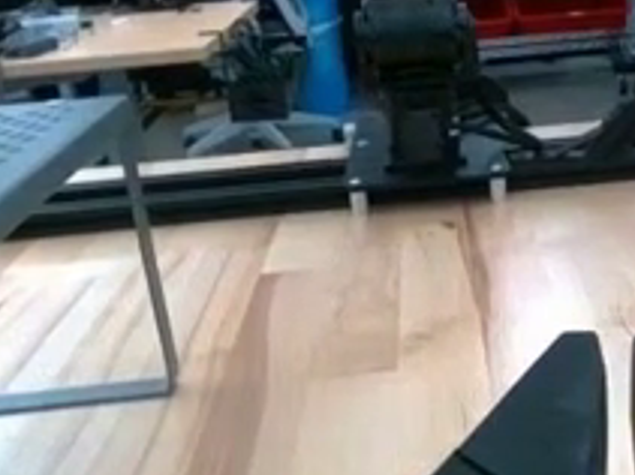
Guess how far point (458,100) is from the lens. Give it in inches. It's 30.6 in away.
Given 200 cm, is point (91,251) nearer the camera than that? yes
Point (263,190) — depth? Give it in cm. That's 78.3 cm.
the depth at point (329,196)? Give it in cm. It's 77.0 cm away.
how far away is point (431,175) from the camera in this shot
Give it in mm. Estimated at 747 mm.
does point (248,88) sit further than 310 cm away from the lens no
